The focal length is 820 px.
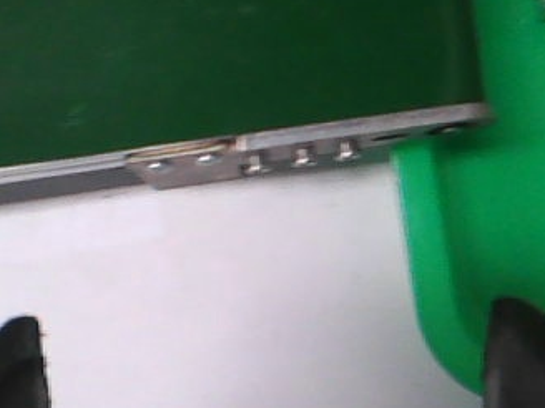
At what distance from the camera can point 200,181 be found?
12.12 inches

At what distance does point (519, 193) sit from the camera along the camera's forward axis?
1.029ft

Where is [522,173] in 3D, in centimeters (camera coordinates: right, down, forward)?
(9.5, -1.2, 31.4)

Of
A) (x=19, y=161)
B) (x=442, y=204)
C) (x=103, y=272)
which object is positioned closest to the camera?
(x=19, y=161)

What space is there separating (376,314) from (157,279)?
0.09 m

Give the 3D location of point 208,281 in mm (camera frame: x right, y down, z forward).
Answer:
(-25, 29, 316)

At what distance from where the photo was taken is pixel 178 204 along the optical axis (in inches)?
12.53

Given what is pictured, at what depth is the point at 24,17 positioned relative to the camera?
9.93 inches

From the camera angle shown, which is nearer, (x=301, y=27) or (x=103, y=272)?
(x=301, y=27)

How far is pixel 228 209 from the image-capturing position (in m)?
0.32

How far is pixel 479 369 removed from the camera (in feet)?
0.90

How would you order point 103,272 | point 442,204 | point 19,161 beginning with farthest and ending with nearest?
point 103,272 > point 442,204 > point 19,161

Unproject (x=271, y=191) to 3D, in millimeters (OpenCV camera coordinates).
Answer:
(0, -5, 320)

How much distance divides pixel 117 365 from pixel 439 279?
0.406 feet

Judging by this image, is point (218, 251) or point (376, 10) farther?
point (218, 251)

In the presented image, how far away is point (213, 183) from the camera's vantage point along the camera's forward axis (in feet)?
1.05

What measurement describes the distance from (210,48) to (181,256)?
0.313ft

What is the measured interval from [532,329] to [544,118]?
23.0 cm

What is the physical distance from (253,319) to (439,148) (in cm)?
9.5

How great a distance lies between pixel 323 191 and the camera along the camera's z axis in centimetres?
32.1

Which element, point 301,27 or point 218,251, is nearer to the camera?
point 301,27

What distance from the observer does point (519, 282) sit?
0.31 m

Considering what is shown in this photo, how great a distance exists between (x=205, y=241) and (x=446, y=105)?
11.3cm
